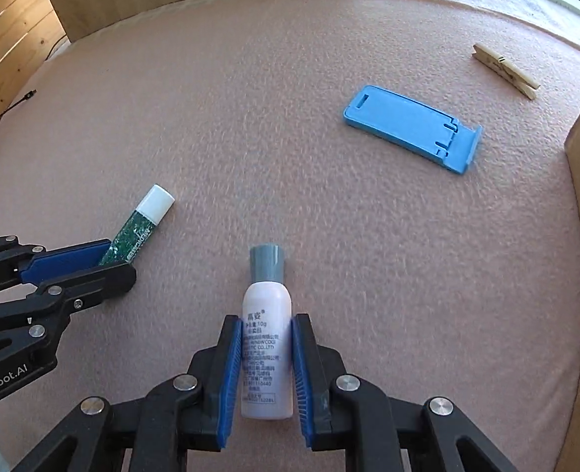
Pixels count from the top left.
the camera and the surface at (x=493, y=319) more than 40 millimeters apart? (yes/no)

Yes

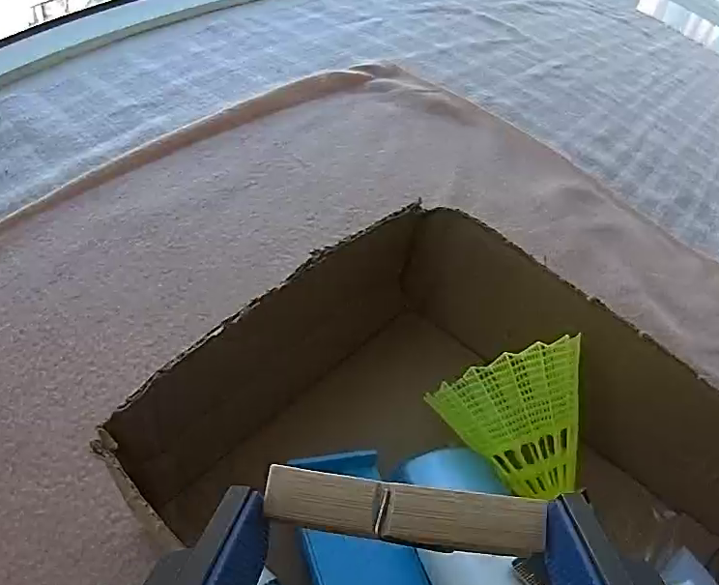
the camera and the surface at (x=413, y=251) more than 100 millimeters apart? (yes/no)

Yes

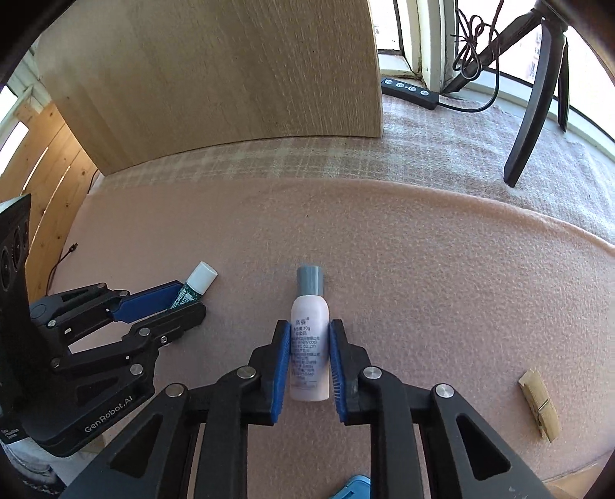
the camera and the surface at (x=273, y=192) more than 400 millimeters apart? (yes/no)

No

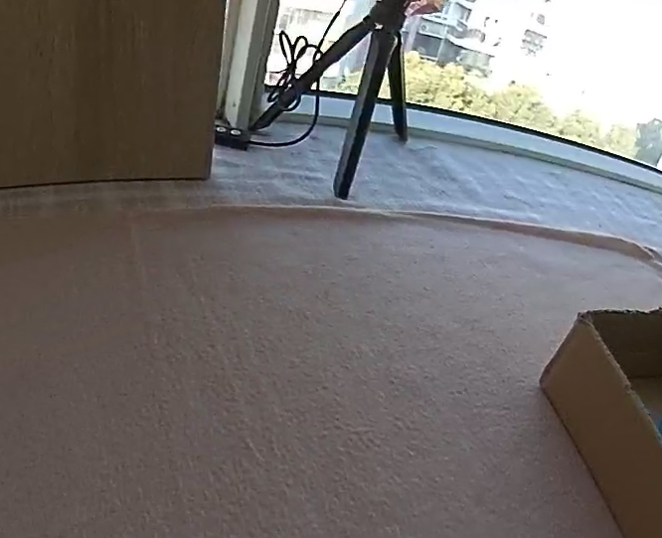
the camera and the surface at (x=443, y=19) more than 500 millimeters apart? (yes/no)

Yes

